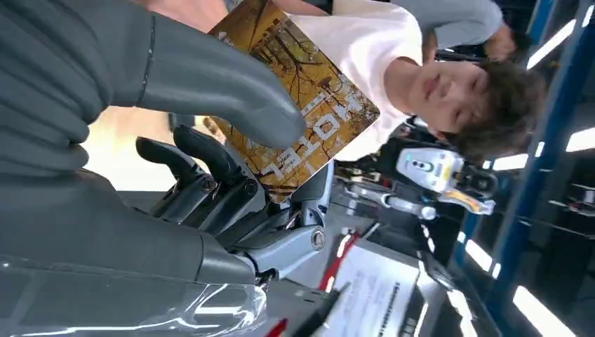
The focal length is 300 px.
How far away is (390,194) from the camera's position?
212.3 centimetres

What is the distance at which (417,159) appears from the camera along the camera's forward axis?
6.508 ft

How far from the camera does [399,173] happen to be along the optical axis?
6.656 feet

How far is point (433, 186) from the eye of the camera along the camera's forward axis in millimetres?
1946

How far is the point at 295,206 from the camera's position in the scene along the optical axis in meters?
0.134

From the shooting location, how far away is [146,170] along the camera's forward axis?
54.9 centimetres

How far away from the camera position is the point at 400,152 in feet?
6.632

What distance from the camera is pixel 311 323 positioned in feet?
4.134

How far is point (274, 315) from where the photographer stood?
4.427 ft
